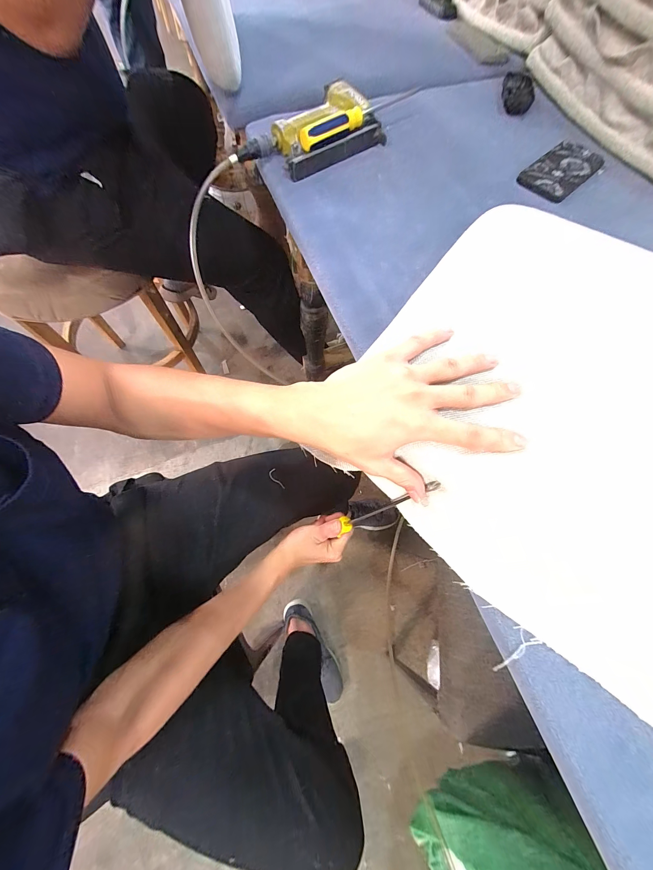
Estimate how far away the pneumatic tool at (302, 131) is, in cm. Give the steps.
Edges: (239, 162), (371, 106)
Actual size parallel to the image plane ≈ 22.7 cm
Size in pixels = √((371 - 239)² + (162 - 106)²) = 143 px
Focal length ≈ 300 px
Depth = focal length × actual size / size in pixels = 300 × 22.7 / 143 = 47.6 cm
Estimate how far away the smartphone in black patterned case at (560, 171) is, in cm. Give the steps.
Edges: (533, 193), (588, 148)
Actual size parallel to the image plane ≈ 11.4 cm
Size in pixels = √((588 - 533)² + (193 - 148)²) = 71 px
Depth = focal length × actual size / size in pixels = 300 × 11.4 / 71 = 48.2 cm
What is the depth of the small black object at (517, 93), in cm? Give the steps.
Edges: (517, 71), (517, 116)
Actual size parallel to the image plane ≈ 8.4 cm
Size in pixels = 116 - 71 = 45 px
Depth = focal length × actual size / size in pixels = 300 × 8.4 / 45 = 56.0 cm
